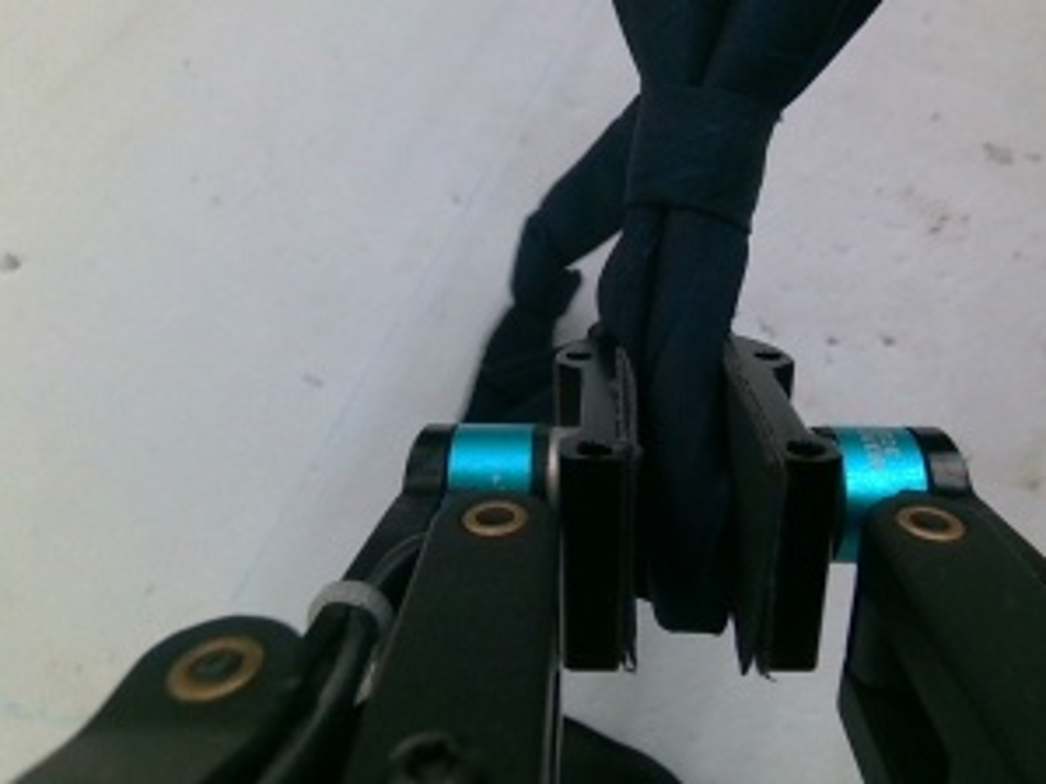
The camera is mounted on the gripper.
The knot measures 0.015 meters across.
